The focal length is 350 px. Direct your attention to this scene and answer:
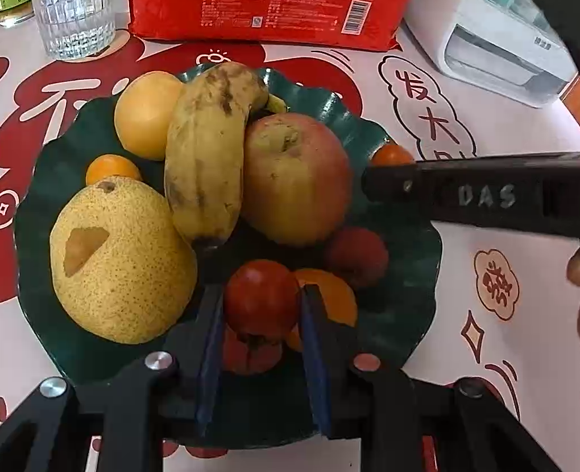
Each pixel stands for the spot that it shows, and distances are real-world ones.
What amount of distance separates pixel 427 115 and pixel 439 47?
0.326ft

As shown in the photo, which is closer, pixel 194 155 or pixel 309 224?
pixel 194 155

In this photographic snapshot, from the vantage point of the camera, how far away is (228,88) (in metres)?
0.150

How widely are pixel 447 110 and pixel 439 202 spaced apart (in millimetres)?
274

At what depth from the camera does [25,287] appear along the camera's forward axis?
4.99 inches

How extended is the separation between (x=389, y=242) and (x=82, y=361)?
0.567ft

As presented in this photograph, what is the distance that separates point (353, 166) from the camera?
0.735 feet

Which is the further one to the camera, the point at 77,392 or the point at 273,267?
the point at 273,267

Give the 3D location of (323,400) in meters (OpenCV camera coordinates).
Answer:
(0.008, 0.037, 0.073)

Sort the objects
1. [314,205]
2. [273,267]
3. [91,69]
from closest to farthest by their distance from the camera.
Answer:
[273,267] < [314,205] < [91,69]

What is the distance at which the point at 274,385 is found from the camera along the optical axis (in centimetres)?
15.1

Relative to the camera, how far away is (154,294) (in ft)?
0.392

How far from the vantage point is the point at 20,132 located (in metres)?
0.195

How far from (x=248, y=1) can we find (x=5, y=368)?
0.323m

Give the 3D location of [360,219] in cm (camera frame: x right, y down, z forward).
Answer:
(4.2, -1.0, 20.8)

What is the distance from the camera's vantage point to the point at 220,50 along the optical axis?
286 mm

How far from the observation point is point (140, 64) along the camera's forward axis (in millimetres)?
256

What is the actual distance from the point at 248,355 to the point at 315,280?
0.142 feet

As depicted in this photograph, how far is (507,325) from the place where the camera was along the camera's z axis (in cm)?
21.0

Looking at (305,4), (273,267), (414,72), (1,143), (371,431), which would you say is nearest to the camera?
(371,431)

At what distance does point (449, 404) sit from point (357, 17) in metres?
0.338

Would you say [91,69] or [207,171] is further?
[91,69]

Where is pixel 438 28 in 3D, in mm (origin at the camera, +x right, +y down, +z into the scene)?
(172, -223, 313)
